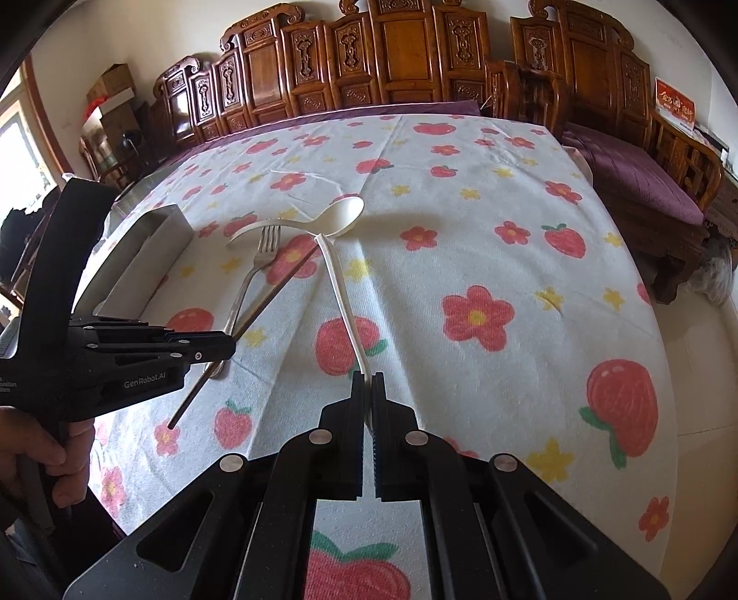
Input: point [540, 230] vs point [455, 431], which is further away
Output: point [540, 230]
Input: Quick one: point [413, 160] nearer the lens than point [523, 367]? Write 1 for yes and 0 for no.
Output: 0
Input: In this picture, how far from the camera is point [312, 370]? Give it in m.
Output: 0.195
